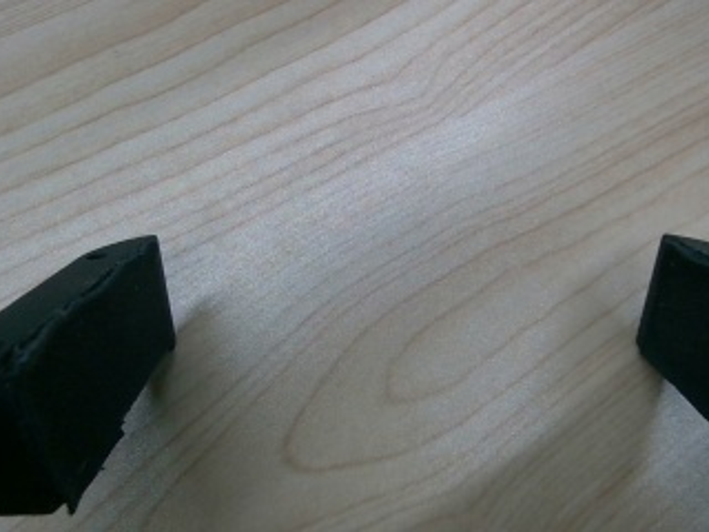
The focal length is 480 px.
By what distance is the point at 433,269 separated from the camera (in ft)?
0.33

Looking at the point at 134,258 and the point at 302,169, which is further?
the point at 302,169

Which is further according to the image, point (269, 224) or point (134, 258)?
point (269, 224)

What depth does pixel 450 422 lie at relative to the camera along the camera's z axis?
8.9cm

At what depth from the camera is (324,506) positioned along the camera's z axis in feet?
0.28

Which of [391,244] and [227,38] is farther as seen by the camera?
[227,38]

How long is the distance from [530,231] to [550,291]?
0.046 feet

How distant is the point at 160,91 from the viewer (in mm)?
120

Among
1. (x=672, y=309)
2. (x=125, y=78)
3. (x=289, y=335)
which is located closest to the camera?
(x=672, y=309)

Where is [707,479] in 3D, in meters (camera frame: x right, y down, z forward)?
(0.064, 0.039, 0.084)

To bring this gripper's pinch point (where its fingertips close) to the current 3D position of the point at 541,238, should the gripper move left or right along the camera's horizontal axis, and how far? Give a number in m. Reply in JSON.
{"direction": "right", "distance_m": 0.027}

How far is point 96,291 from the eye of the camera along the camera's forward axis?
68 mm

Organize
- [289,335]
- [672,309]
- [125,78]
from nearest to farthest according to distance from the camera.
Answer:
[672,309], [289,335], [125,78]

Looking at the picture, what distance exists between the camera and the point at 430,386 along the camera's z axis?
9.2 centimetres

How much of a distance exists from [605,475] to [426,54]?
0.341 ft

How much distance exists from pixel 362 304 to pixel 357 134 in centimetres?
4.2

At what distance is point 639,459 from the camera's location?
0.09 metres

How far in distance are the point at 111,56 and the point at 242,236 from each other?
0.06 meters

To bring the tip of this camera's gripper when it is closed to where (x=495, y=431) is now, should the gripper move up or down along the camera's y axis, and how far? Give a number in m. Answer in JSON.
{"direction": "down", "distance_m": 0.029}

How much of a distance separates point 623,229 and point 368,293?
58 millimetres

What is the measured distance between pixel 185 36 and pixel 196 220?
0.181 ft

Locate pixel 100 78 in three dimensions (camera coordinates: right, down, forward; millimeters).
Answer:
(-63, -47, 122)

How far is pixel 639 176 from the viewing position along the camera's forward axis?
0.355ft

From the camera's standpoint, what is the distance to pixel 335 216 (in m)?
0.11

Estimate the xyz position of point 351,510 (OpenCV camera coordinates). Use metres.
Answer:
(-0.001, 0.043, 0.084)

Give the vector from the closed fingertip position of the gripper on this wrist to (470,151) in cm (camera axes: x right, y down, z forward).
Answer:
(1.3, -2.9, 0.1)

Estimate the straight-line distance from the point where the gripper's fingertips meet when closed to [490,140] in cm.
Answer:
3.7
